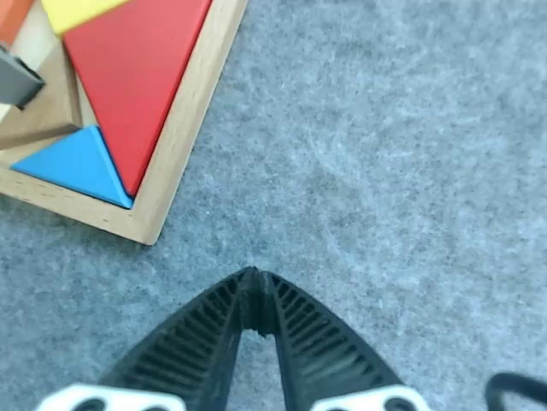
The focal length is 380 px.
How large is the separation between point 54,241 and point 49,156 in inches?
1.22

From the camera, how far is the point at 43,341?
0.137 m

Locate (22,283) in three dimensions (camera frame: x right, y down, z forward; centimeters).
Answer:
(-9.5, 2.8, 14.1)

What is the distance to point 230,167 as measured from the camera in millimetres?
143

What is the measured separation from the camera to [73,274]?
0.140 meters

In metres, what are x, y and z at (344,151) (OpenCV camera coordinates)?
(0.022, -0.020, 0.141)

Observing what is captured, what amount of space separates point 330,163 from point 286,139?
0.061 ft

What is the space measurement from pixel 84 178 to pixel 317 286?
90mm

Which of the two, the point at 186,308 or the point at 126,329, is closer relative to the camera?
the point at 186,308

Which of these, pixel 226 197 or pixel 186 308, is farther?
pixel 226 197

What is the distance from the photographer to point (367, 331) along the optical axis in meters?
0.132

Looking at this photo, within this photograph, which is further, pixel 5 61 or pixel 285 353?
pixel 5 61

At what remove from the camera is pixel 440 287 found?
132 millimetres

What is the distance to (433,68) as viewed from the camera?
0.143 m

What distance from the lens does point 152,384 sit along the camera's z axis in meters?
0.079

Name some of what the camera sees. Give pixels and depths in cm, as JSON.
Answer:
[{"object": "carpet", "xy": [385, 128], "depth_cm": 14.1}]

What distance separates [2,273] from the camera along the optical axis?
0.142 meters

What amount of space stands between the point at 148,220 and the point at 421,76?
0.111 m
